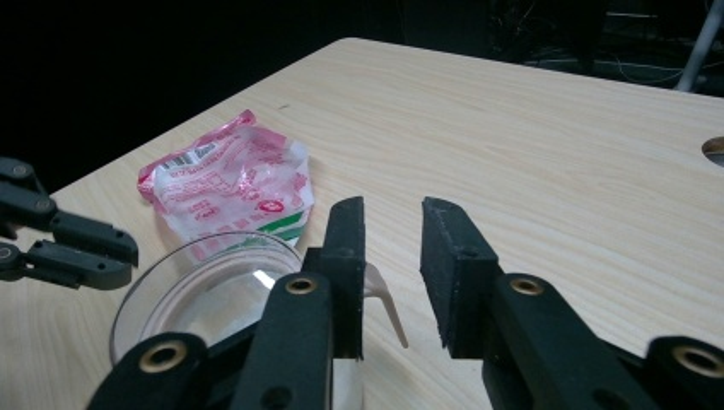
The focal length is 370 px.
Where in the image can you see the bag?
[234, 183]

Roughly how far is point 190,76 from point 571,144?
1006mm

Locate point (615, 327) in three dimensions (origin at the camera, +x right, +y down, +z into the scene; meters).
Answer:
(0.146, 0.071, 0.212)

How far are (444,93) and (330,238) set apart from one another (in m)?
0.401

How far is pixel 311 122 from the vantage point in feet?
1.474

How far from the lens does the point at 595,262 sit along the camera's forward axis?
0.801 ft

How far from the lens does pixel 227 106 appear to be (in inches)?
20.69

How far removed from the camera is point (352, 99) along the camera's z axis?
1.546ft

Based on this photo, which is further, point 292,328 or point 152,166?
point 152,166

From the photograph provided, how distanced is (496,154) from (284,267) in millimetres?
248

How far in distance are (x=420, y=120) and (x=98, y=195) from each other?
0.372m

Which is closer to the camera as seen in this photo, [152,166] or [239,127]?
[152,166]

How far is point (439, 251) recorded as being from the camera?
0.084 meters

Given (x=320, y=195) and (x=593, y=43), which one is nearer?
(x=320, y=195)

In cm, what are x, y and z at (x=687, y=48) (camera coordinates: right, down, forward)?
(136.4, -65.2, 154.5)

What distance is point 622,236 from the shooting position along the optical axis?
255 millimetres

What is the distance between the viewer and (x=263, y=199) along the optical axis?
1.072 feet

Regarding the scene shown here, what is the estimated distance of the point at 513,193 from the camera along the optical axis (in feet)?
0.994
